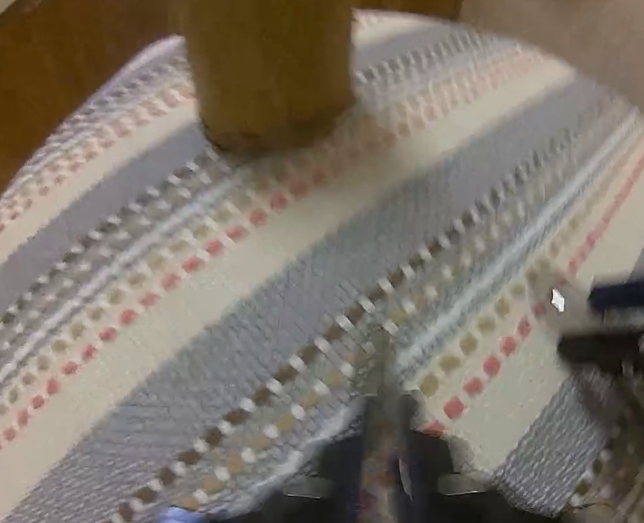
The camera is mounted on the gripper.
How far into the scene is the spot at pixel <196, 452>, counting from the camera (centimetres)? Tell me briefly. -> 14.2 centimeters, roughly.
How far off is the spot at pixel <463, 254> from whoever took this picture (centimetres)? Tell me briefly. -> Close to 18.4 centimeters.
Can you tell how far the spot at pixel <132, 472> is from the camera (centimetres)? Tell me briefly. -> 13.6 centimeters from the camera.
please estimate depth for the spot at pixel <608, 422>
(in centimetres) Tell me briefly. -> 13.7 centimeters or so.
